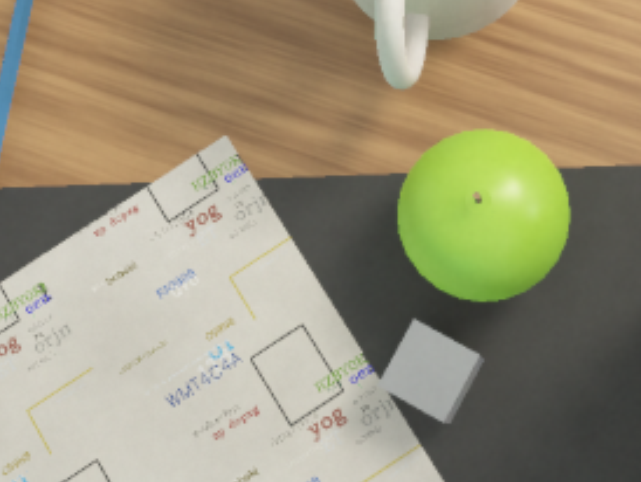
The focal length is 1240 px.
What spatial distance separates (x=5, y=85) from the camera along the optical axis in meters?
0.537

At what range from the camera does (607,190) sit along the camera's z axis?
48.9 cm

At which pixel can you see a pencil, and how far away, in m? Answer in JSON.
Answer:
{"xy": [10, 62], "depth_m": 0.538}

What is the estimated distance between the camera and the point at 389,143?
0.510 meters

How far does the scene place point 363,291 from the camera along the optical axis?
501mm

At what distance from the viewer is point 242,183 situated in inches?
20.38

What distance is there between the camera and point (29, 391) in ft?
1.710

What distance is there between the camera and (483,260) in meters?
0.440
